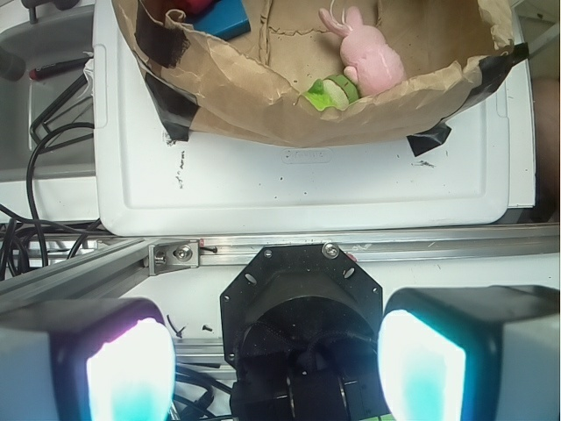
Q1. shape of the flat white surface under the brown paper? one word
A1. Rectangular

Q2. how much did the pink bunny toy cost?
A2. Can't tell the bunny's price from a photo.

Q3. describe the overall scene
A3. A wrist or gripper camera looks down at a white lid-like surface with a brown paper bag or liner on it, held with black tape and containing a few small toys. Below it there's a metal rail and a black mount, with two glowing gripper fingers at the bottom corners. Black cables and a gray tray are on the left.

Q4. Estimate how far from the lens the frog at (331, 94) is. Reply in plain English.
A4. Approximately 246 millimetres.

